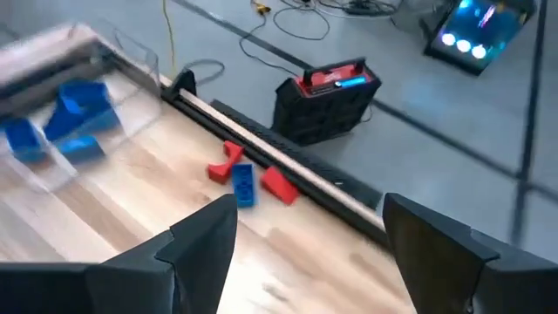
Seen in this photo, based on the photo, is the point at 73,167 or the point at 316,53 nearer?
the point at 73,167

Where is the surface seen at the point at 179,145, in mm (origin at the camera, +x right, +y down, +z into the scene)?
(-174, -22, 471)

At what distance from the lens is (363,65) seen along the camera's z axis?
1360 millimetres

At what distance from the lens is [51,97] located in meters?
0.471

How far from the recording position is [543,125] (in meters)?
2.014

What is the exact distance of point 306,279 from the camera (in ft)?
1.259

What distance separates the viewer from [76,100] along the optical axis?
45.9 centimetres

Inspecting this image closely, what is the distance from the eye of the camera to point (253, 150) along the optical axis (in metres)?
0.469

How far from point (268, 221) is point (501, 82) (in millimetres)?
2645

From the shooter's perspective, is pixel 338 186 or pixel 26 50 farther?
pixel 338 186

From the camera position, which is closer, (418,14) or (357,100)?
(357,100)

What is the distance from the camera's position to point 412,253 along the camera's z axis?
8.4 cm

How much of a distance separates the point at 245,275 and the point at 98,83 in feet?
1.337

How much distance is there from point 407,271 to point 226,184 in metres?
0.379

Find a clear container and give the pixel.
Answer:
[105,60]

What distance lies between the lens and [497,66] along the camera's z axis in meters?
2.368

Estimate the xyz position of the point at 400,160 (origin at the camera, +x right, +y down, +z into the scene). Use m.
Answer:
(0.686, 0.011, 1.640)

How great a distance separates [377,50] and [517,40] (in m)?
1.568
